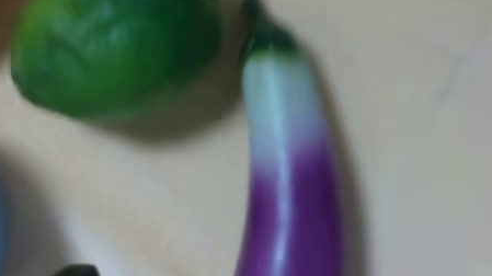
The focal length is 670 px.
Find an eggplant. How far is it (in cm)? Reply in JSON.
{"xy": [277, 237], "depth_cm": 24.8}
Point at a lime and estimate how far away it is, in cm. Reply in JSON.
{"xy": [116, 25], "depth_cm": 23.7}
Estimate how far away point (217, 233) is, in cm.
29.7
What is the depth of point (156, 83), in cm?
25.1
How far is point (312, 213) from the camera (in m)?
0.251
